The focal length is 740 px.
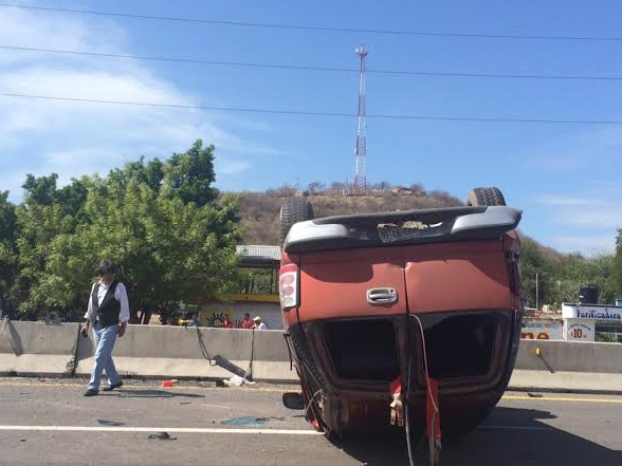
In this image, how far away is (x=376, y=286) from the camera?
512cm

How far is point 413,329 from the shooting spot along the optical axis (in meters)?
5.09

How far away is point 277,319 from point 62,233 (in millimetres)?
9185

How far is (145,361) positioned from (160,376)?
35 centimetres

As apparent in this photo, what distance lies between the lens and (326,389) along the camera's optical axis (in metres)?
5.55

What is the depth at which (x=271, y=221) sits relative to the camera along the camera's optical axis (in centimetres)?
7919

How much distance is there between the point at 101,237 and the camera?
914 inches

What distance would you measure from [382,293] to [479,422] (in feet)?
6.24

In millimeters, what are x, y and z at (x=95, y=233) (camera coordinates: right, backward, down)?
(-6726, -23264, 8)

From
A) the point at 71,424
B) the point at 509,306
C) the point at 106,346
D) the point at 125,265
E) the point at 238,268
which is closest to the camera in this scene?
the point at 509,306

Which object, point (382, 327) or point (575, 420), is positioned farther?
point (575, 420)

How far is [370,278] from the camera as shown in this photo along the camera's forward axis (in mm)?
5158

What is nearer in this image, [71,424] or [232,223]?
[71,424]

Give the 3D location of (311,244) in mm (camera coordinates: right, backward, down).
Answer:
(5, -5237, 84)

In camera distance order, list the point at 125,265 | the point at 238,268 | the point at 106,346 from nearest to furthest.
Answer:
the point at 106,346
the point at 125,265
the point at 238,268

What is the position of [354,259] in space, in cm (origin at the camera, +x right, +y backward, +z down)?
(31, -524, 19)

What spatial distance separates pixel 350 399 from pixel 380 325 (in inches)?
23.6

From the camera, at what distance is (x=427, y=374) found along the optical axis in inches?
211

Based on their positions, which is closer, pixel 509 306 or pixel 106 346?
pixel 509 306

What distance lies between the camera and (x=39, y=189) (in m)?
33.1

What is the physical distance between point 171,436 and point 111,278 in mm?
3230

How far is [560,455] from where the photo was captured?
647 cm

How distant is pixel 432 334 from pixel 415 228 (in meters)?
0.91
